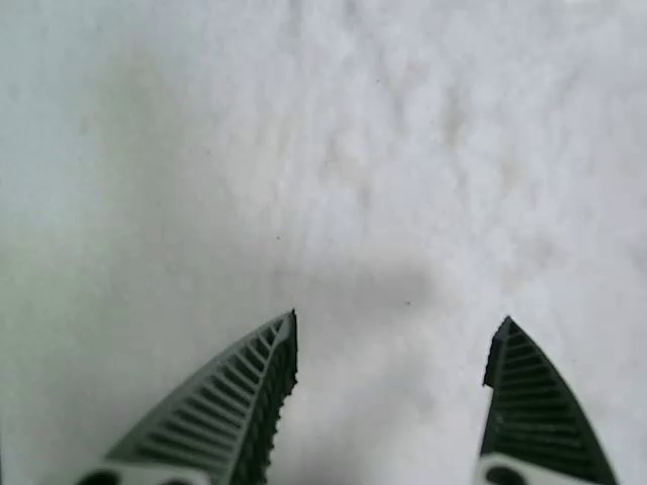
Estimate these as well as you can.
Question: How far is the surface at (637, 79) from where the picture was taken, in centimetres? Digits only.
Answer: 13

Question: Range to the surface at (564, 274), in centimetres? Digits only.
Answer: 13

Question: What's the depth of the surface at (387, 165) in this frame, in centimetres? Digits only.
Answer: 14

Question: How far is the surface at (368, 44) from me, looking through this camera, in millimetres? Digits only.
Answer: 141

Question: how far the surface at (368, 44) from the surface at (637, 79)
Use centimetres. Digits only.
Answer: 8

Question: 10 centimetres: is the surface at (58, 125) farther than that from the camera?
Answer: yes

